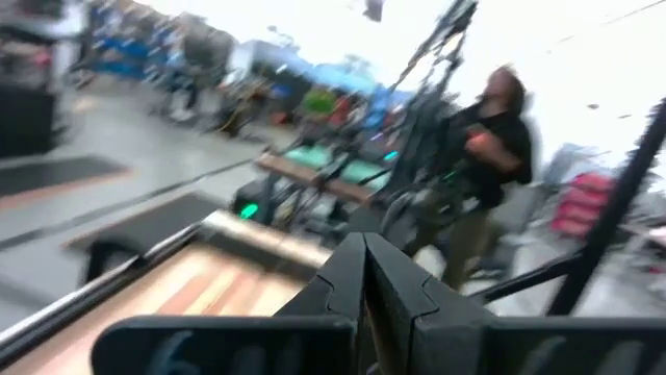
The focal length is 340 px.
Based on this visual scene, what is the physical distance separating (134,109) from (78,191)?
3.560 meters

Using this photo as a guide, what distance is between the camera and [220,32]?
542.2 centimetres

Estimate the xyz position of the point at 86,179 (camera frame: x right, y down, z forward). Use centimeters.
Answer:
(-205.0, -8.8, 275.7)

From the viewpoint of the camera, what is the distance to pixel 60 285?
1.602 metres

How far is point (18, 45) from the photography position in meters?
3.143

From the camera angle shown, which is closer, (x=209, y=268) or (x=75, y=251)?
(x=209, y=268)

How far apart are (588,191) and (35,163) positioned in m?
6.727

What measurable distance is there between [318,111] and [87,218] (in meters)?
1.726

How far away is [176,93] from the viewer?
5.681m

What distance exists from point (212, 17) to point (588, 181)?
636.3cm

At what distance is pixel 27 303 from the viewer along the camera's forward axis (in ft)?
4.744

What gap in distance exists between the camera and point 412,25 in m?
4.866

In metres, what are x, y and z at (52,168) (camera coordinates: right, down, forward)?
(-2.336, -0.183, 2.757)

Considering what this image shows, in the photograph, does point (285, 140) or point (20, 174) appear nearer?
point (20, 174)

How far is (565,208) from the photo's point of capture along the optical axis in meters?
5.339

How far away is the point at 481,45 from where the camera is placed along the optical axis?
447.7 centimetres

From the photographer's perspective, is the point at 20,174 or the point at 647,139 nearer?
the point at 647,139
